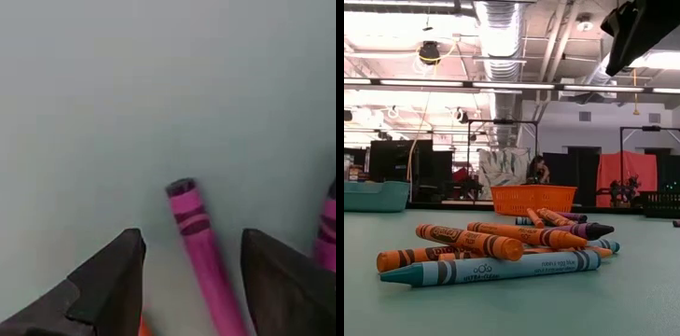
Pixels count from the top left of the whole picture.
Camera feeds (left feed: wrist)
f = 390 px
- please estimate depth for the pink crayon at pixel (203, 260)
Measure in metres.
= 0.11
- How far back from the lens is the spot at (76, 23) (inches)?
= 4
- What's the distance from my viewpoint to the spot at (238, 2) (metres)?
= 0.10
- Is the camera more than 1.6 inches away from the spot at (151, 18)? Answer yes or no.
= Yes
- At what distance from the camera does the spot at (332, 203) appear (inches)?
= 4
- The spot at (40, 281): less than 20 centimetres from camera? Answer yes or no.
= Yes
